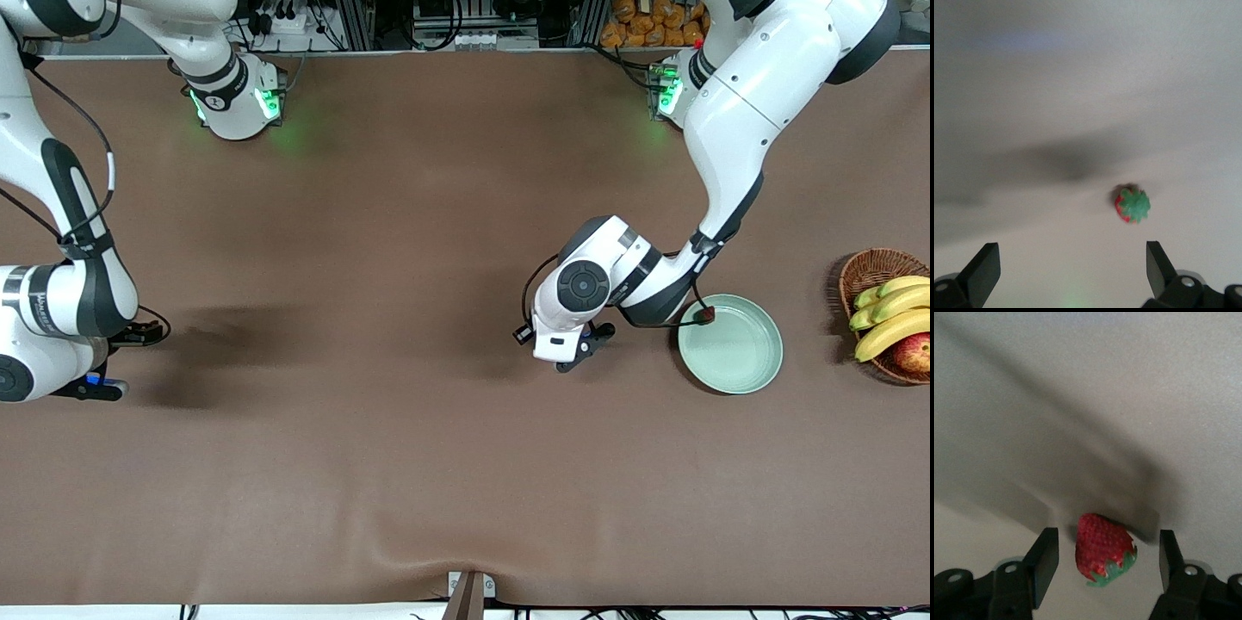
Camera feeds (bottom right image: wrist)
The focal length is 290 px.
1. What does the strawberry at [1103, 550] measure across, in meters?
It measures about 0.03 meters.
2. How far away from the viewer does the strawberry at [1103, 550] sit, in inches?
Estimated at 6 inches.
